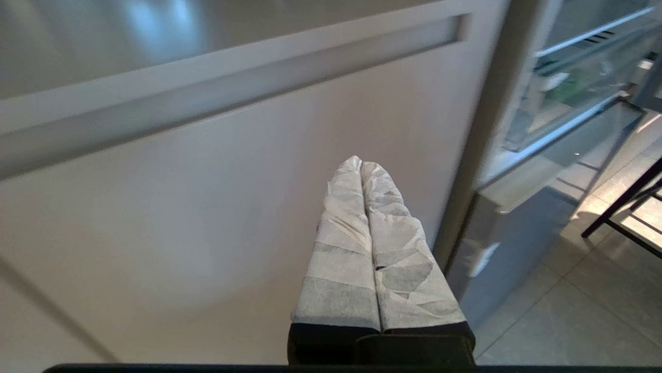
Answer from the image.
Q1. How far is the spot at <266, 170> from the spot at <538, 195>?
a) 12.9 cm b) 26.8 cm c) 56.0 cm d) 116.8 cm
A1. c)

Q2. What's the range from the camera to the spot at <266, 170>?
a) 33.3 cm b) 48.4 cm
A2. a)

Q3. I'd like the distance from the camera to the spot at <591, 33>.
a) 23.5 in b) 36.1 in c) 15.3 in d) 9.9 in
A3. a)

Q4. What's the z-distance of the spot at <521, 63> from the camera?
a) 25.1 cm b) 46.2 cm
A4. b)

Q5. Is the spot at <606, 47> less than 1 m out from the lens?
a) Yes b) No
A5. a)

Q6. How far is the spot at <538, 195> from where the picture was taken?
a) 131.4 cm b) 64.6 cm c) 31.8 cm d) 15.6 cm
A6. b)

